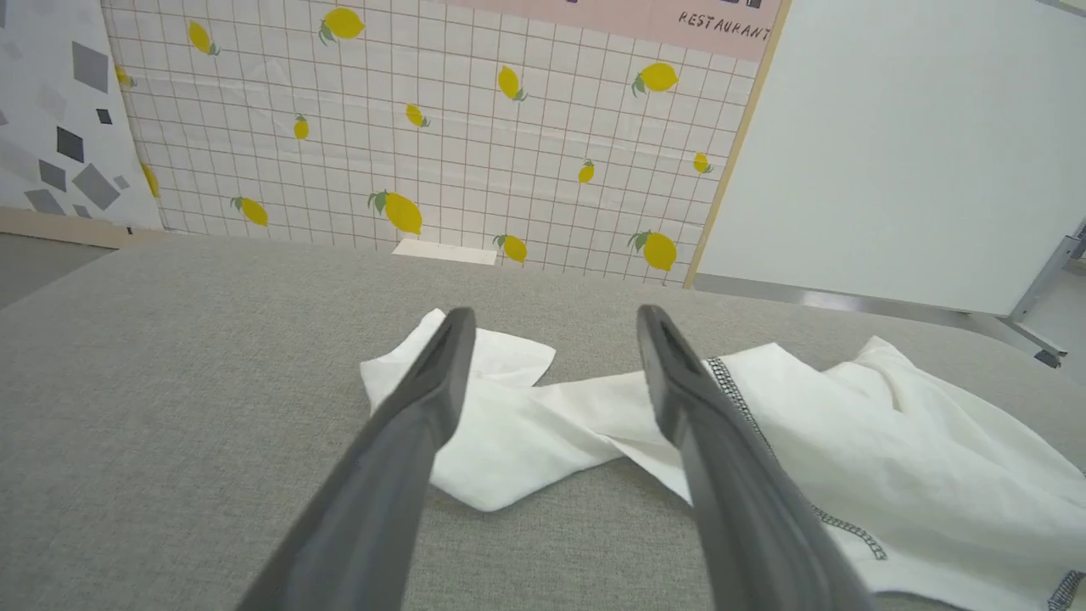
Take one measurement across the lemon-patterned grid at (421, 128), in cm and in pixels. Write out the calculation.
True size ≈ 125.5 cm
Edge pixels: (125, 96), (726, 162)
Size in pixels = √((726 − 125)² + (162 − 96)²) = 605 px
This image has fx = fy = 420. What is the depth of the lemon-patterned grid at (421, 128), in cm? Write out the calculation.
Distance = focal length × true size / size in pixels = 420 × 125.5 / 605 = 87.1 cm
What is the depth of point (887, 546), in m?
0.219
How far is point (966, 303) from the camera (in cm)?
122.7
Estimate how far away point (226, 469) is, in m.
0.214
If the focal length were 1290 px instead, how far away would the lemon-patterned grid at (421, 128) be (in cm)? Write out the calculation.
Distance = focal length × true size / size in pixels = 1290 × 125.5 / 605 = 267.6 cm
